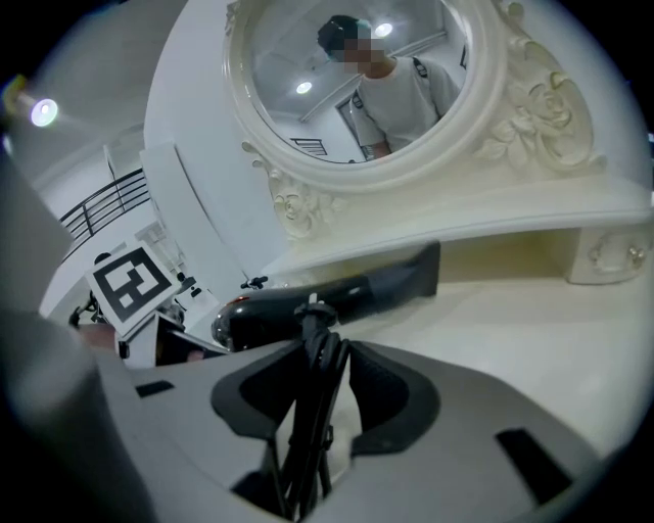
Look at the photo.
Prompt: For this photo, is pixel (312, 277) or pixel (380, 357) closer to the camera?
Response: Pixel (380, 357)

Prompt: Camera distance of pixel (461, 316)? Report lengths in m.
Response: 0.135 metres

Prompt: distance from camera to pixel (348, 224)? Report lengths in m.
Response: 0.312 metres

